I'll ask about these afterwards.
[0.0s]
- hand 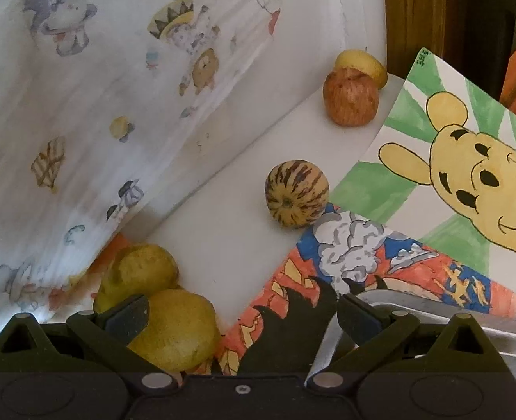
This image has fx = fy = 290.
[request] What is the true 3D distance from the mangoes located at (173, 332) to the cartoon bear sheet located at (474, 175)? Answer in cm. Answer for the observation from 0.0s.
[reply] 29.0 centimeters
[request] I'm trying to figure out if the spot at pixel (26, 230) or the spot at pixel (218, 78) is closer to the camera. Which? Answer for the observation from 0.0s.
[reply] the spot at pixel (26, 230)
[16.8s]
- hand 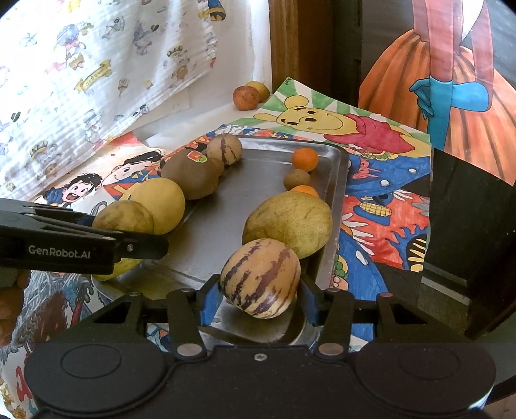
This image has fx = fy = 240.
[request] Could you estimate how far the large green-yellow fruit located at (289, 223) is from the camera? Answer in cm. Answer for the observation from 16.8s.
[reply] 16.2 centimeters
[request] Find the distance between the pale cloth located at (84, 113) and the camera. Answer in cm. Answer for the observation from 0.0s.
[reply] 15.0 centimeters
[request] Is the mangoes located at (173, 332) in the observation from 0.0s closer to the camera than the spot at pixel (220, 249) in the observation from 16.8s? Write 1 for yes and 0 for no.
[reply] 1
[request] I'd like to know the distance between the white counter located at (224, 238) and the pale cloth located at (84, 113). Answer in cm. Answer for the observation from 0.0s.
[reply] 14.7 centimeters
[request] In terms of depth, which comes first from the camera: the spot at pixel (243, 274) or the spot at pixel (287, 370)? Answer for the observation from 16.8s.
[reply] the spot at pixel (287, 370)
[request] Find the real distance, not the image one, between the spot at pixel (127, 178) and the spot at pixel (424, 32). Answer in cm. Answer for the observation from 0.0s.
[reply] 35.2 centimeters
